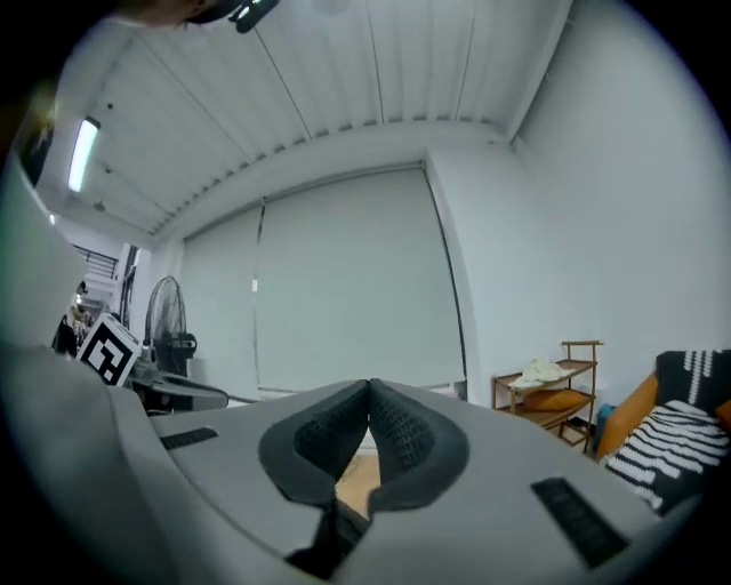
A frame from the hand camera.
1. how far apart the spot at pixel [482, 328] and the spot at pixel [423, 286]
I need it in m. Roughly is fine. Leave out the unit.
0.6
2. Who's closer to the camera, the spot at pixel [423, 286] or the spot at pixel [211, 369]?
spot at pixel [423, 286]
3. Where along the depth axis is the spot at pixel [351, 166], counting from the camera, in m? Roughly is fine. Leave out the unit.
1.7
4. Please determine how far apart the spot at pixel [222, 240] and the spot at pixel [264, 354] are. I need it in m. Roughly is fine. Leave out the unit.
1.7
5. distance from the spot at pixel [466, 223] to the spot at pixel [211, 369], in m? Roughly is fine. Leave out the unit.
3.2
